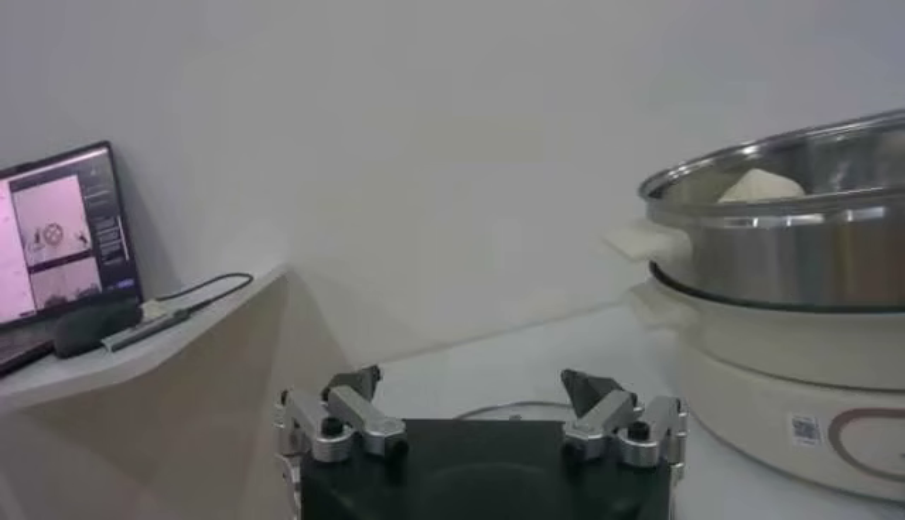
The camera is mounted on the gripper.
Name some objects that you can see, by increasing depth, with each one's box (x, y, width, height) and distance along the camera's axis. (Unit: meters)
white electric steamer pot: [607, 112, 298, 390], 0.292 m
black computer mouse: [54, 300, 89, 59], 0.483 m
laptop: [0, 143, 141, 233], 0.693 m

